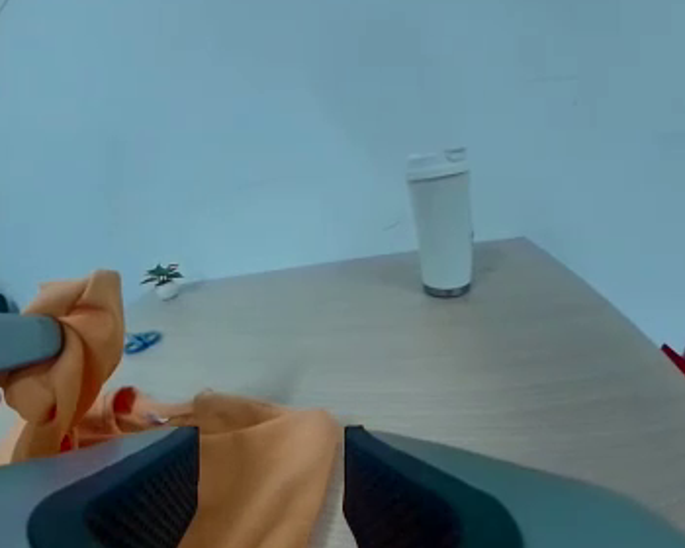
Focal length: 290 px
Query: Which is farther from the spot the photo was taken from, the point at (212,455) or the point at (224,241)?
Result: the point at (224,241)
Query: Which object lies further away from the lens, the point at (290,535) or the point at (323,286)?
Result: the point at (323,286)
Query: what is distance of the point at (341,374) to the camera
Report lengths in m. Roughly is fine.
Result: 0.30 metres
